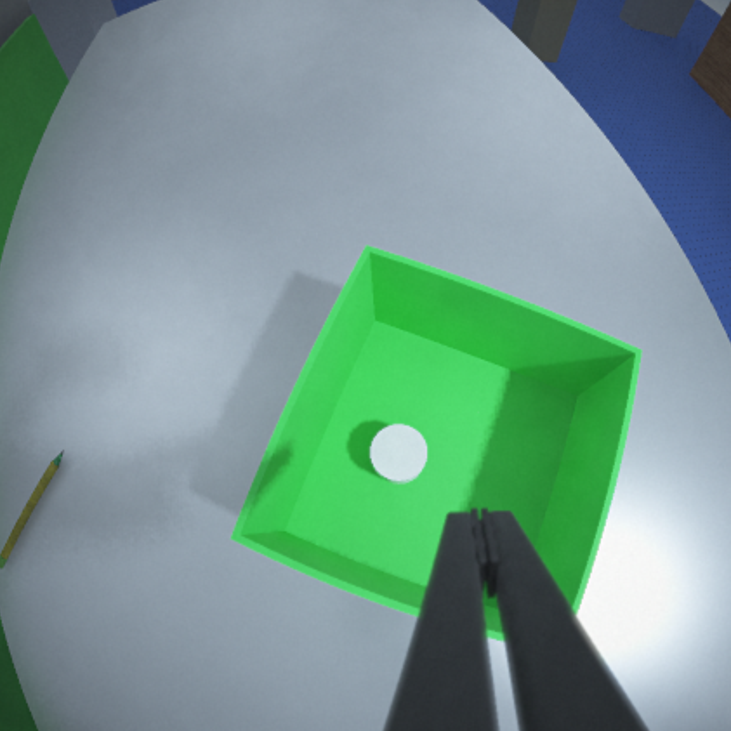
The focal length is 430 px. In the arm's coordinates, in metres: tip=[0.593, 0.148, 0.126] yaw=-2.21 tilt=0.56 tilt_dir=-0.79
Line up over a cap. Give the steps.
Cap: pixel (398, 454)
Going straight down, the gripper lands at: (428, 521)
Gap right in the picture ≈ -0.018 m
Gap up in the picture ≈ 0.036 m
Picture right, in the arm's axes = (cos(yaw), sin(yaw)) = (cos(-2.21), sin(-2.21)) = (-0.597, -0.803)
Picture up, in the arm's axes = (-sin(yaw), cos(yaw)) = (0.803, -0.597)
Move = gap right × picture right + gap up × picture up = -0.018 × (-0.597, -0.803) + 0.036 × (0.803, -0.597) = (0.040, -0.007) m
Goal = tip + move = (0.593, 0.148) + (0.040, -0.007) = (0.633, 0.141) m
Distance to move = √(0.040² + (-0.007)²) = 0.041 m
Lined up before the move (within 0.02 m)? 0.041 ≥ 0.02, so no
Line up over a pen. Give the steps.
Pen: pixel (28, 509)
Going straight down, the gripper lands at: (428, 521)
Gap right in the picture ≈ -0.294 m
Gap up in the picture ≈ -0.022 m (measured parallel to the ground, though from here the point appears above the landing spot)
Picture right, in the arm's axes = (cos(yaw), sin(yaw)) = (cos(-2.21), sin(-2.21)) = (-0.597, -0.803)
Picture up, in the arm's axes = (-sin(yaw), cos(yaw)) = (0.803, -0.597)
Move = gap right × picture right + gap up × picture up = -0.294 × (-0.597, -0.803) + (-0.022) × (0.803, -0.597) = (0.158, 0.249) m
Goal = tip + move = (0.593, 0.148) + (0.158, 0.249) = (0.751, 0.397) m
Distance to move = √(0.158² + 0.249²) = 0.295 m
Lined up before the move (within 0.02 m)? 0.295 ≥ 0.02, so no
